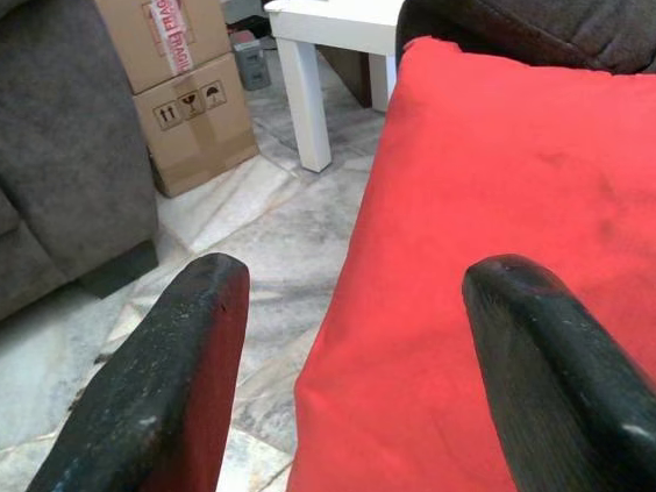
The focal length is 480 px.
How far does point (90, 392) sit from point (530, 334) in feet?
0.21

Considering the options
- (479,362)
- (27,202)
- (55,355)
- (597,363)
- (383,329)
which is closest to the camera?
(597,363)

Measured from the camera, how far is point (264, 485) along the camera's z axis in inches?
21.92

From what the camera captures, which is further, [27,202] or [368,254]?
[27,202]

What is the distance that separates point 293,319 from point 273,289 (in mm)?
72

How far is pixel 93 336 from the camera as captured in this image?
74.2 cm

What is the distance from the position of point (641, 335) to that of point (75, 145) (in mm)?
652

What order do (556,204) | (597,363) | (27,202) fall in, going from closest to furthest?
(597,363), (556,204), (27,202)

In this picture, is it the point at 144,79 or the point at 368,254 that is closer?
the point at 368,254

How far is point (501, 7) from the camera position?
0.922ft

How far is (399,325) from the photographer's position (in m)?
0.28

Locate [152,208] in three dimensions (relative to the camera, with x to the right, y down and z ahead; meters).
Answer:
(-0.279, -0.059, 0.749)

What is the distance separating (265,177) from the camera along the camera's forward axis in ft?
3.17

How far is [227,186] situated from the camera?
3.150ft

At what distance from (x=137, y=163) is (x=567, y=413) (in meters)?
0.72

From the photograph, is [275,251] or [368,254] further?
[275,251]

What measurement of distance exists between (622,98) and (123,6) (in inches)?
29.95

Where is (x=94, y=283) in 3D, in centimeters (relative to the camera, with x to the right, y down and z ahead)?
(-38.0, 6.1, 76.5)

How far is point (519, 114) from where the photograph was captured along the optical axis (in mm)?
255

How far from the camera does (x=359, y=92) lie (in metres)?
1.12

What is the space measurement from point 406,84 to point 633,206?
0.508 ft

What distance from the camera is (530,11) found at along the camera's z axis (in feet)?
0.89

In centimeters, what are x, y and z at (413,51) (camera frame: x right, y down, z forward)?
(5.9, -13.4, 32.5)
